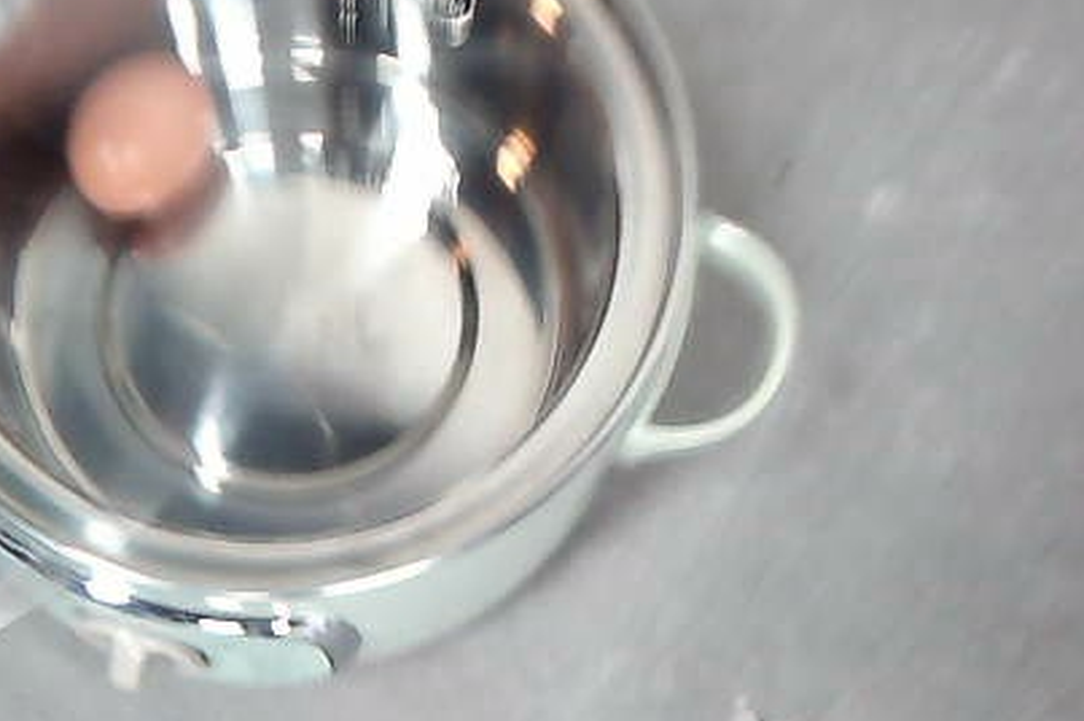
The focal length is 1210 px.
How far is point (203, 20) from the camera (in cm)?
39.7
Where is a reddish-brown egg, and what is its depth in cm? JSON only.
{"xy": [143, 133], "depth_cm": 39.7}
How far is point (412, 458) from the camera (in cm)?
44.0
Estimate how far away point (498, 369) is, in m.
0.44
